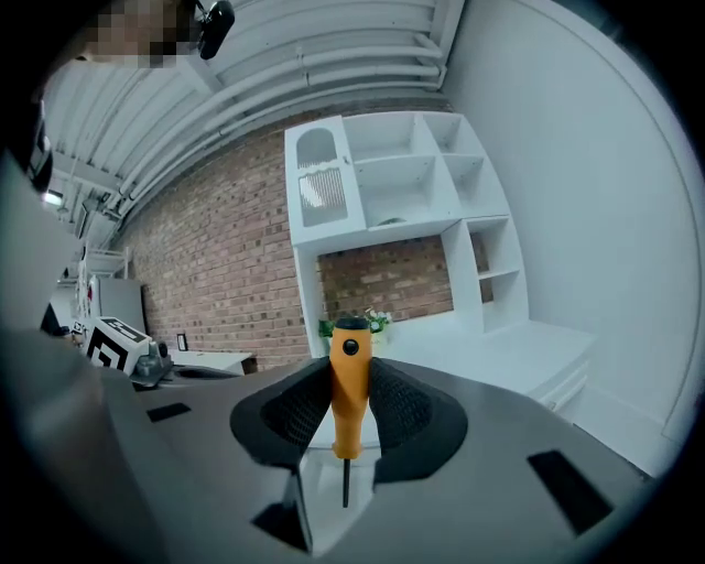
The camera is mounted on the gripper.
Q1. Which of the two, the point at (413, 142) or the orange-handled screwdriver located at (349, 386), is further from the camera? Answer in a sentence.
A1. The point at (413, 142) sits farther back.

Q2. Say the depth of the point at (248, 317). Give it in cm. Roughly is fine. Tell me briefly.
A2. About 95 cm.

Q3. Tell me the distance from the viewpoint to the point at (325, 253). Give it in cm. Roughly is fine. Tell me briefly.
A3. Somewhere near 88 cm.

Q4. Camera-to-point at (239, 209) range (cm)? Roughly is fine. Answer in a sentence.
A4. The depth is 98 cm.

Q5. What depth does the camera see the point at (343, 299) at (cm)? Roughly is fine. Answer in a sentence.
A5. I'd say 91 cm.

Q6. The point at (375, 243) is how far from the camera (cm)? Roughly is fine. Tell me briefly.
A6. Looks like 85 cm.

